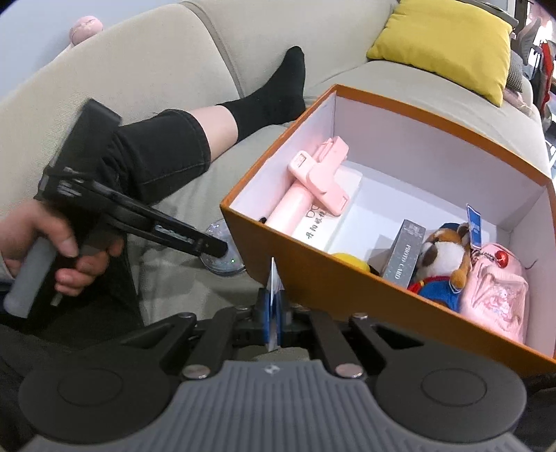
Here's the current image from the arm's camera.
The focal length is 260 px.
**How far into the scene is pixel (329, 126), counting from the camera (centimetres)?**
29.2 centimetres

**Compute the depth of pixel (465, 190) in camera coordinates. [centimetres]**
24.7 centimetres

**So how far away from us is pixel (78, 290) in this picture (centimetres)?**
17.3 centimetres

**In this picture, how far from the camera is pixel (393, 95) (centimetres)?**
43.1 centimetres

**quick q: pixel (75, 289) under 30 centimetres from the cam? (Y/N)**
Y

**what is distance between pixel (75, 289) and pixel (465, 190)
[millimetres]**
422 millimetres

